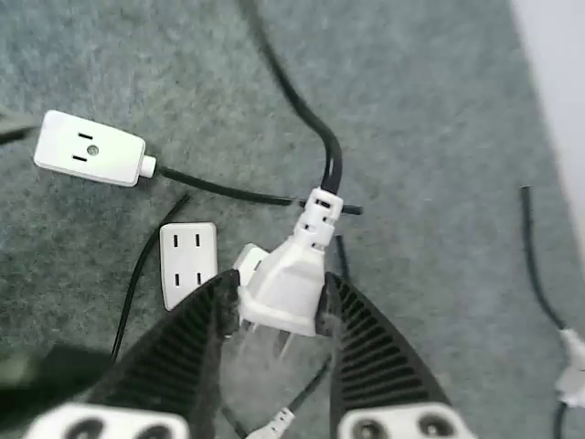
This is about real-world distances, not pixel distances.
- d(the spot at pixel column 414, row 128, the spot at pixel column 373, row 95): 4.0 cm
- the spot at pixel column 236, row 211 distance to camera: 25.9 cm
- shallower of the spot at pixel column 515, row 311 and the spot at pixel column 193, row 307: the spot at pixel column 193, row 307
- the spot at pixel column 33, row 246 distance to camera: 22.3 cm
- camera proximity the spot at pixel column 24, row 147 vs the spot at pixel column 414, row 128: the spot at pixel column 24, row 147
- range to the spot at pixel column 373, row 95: 29.3 cm
